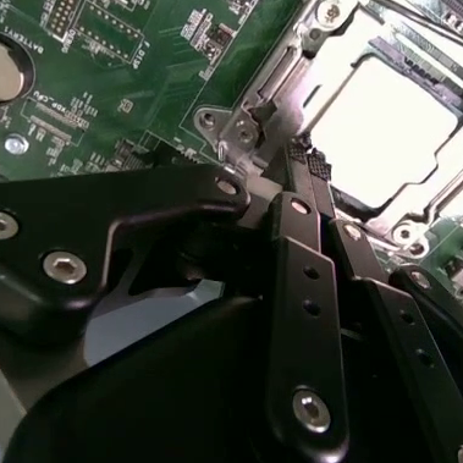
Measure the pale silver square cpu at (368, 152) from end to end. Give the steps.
True size ~ 4.2 cm
Edge pixels: (341, 189), (419, 86)
Apparent size = sqrt((419 - 341)**2 + (189 - 86)**2) = 129 px
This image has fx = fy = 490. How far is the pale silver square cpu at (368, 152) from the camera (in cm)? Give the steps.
Distance from the camera = focal length * true size / apparent size = 490 * 4.2 / 129 = 16.0 cm
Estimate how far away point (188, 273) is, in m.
0.108
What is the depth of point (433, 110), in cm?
15.2
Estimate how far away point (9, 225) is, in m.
0.073
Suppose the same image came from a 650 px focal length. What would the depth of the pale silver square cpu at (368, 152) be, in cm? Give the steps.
Distance from the camera = focal length * true size / apparent size = 650 * 4.2 / 129 = 21.2 cm
